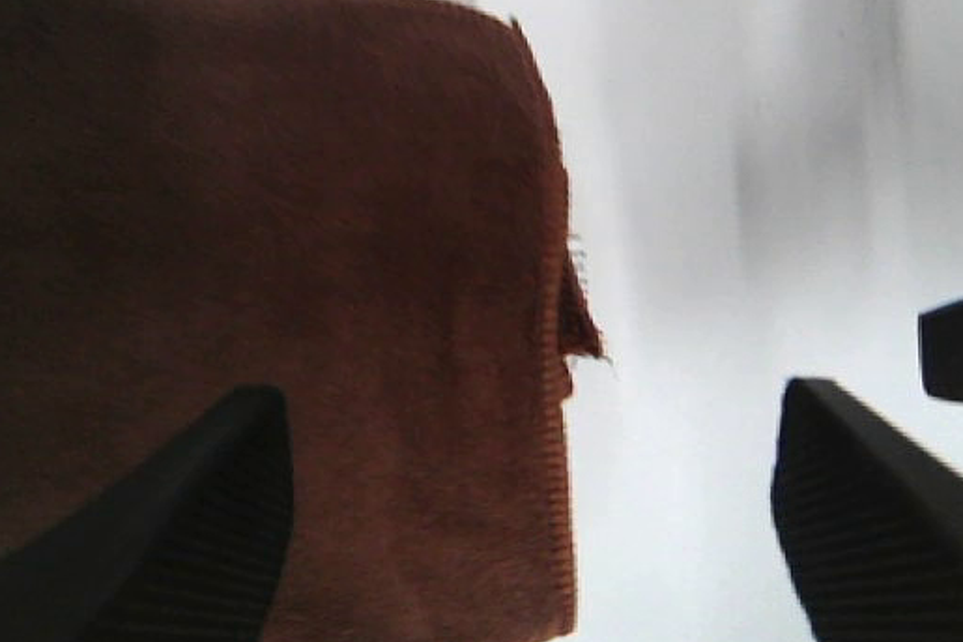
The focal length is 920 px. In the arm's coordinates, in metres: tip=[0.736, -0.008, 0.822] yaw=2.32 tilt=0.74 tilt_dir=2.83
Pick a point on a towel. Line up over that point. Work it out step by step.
Towel: pixel (210, 186)
Where the gripper would land: (247, 346)
Error right in the picture: about -0.008 m
Error up in the picture: about 0.033 m
Picture right, in the arm's axes = (cos(yaw), sin(yaw)) = (cos(2.32), sin(2.32)) = (-0.681, 0.732)
Picture up, in the arm's axes = (-sin(yaw), cos(yaw)) = (-0.732, -0.681)
Move = error right * picture right + error up * picture up = -0.008 * (-0.681, 0.732) + 0.033 * (-0.732, -0.681) = (-0.019, -0.028) m
Target = tip + move = (0.736, -0.008) + (-0.019, -0.028) = (0.717, -0.036) m
Distance to move = sqrt((-0.019)^2 + (-0.028)^2) = 0.034 m
Lined up before moving (within 0.02 m)? 0.034 >= 0.02, so no
